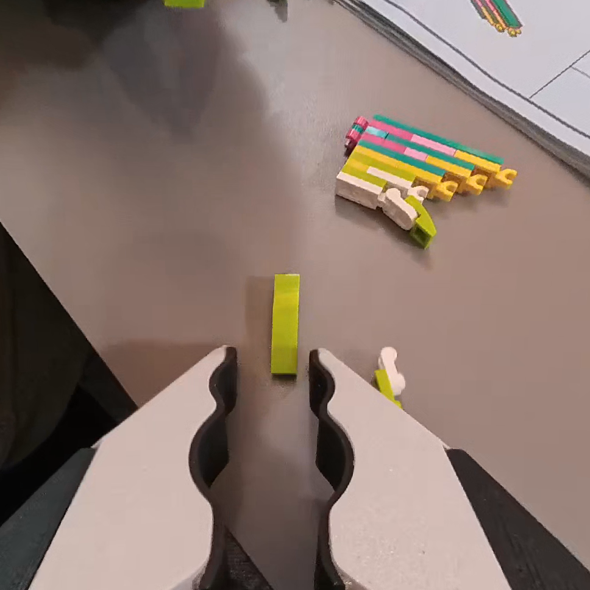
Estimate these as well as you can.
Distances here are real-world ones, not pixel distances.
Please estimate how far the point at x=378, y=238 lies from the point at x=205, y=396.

I get 9.6cm.

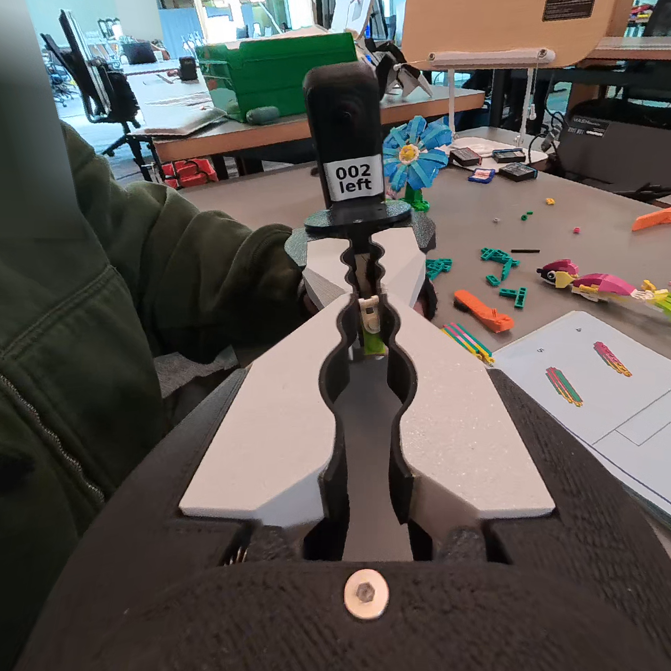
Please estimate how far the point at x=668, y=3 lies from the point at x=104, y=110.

I get 281.9cm.

